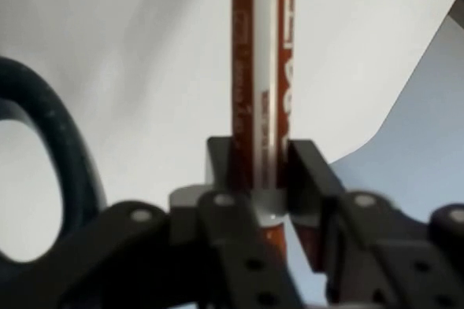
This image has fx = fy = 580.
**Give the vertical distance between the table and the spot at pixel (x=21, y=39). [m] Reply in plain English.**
It's 0.000m up.

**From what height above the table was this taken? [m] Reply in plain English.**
It's 0.124m up.

